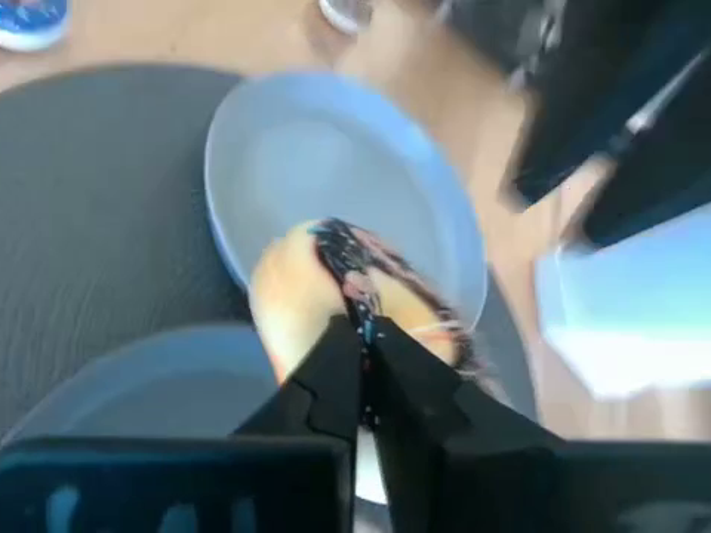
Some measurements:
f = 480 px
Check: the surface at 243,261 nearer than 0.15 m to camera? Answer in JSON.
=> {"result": false}
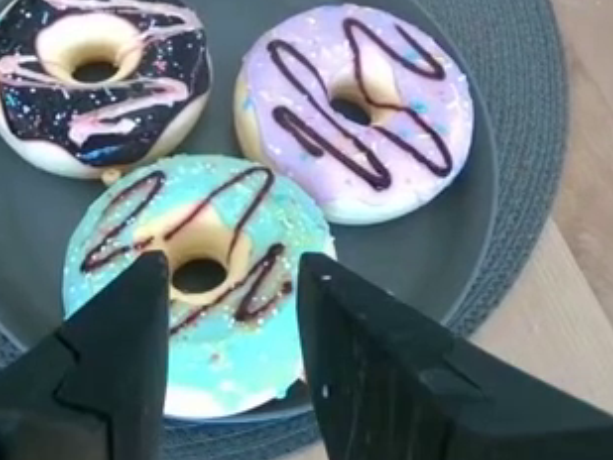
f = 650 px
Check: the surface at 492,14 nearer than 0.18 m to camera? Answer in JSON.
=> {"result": false}
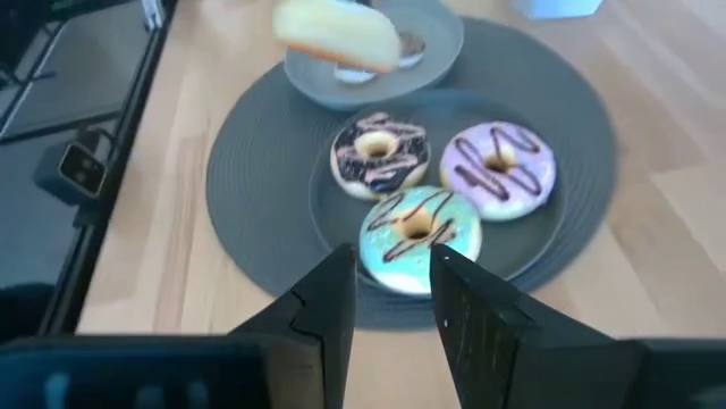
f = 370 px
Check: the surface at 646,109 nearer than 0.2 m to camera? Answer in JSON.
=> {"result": false}
